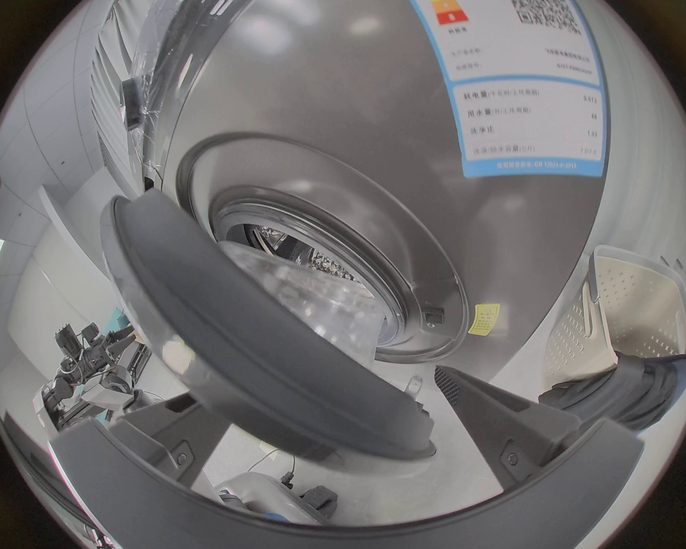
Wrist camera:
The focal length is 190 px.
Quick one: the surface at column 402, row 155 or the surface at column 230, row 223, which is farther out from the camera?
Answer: surface at column 230, row 223
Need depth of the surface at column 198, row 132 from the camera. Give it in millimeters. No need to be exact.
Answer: 95
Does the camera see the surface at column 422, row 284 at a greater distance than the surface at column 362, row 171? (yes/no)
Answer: Yes.
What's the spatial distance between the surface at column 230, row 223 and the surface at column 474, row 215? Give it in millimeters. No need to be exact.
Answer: 231
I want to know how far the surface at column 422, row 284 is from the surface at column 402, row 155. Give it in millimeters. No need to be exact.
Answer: 99
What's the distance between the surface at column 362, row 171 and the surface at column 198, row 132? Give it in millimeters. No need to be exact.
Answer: 129
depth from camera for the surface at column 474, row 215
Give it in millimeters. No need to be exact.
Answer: 75
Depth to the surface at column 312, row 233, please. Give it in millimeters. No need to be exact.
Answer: 149
